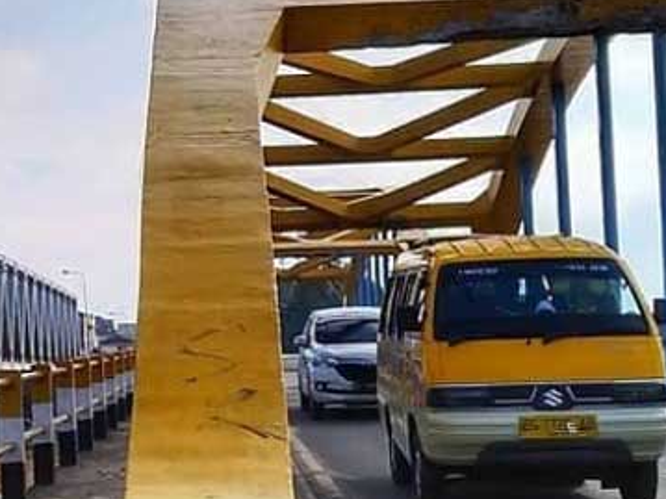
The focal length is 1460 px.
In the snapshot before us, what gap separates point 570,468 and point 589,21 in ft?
18.8

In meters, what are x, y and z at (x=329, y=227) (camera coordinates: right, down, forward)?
(-0.12, -0.60, 39.68)

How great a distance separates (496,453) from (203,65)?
14.9 ft

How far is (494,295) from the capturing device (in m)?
11.3

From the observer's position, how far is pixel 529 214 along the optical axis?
35.4 m

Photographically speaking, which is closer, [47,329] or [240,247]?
[240,247]

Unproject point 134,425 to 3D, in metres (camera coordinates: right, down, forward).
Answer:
(-1.26, 1.12, 9.16)

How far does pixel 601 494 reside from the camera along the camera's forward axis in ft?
41.3

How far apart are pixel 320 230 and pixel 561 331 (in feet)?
98.7

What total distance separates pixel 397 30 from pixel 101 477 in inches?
209

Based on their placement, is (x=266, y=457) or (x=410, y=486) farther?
(x=410, y=486)

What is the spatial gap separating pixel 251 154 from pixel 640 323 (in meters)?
3.26

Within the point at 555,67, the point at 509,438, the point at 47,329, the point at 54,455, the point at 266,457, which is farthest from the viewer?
the point at 47,329

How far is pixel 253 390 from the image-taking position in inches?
377

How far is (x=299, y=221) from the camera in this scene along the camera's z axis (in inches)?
1540

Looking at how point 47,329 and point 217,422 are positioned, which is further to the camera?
point 47,329

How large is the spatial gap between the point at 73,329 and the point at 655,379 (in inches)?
2223

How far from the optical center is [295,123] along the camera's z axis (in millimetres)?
31871

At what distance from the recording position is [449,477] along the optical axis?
461 inches

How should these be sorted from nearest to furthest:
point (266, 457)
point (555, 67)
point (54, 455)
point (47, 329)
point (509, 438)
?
point (266, 457) < point (509, 438) < point (54, 455) < point (555, 67) < point (47, 329)

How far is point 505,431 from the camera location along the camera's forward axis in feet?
34.4

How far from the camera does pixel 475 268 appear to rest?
11.5 metres

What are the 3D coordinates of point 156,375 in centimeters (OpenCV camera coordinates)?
(-118, 85, 970)
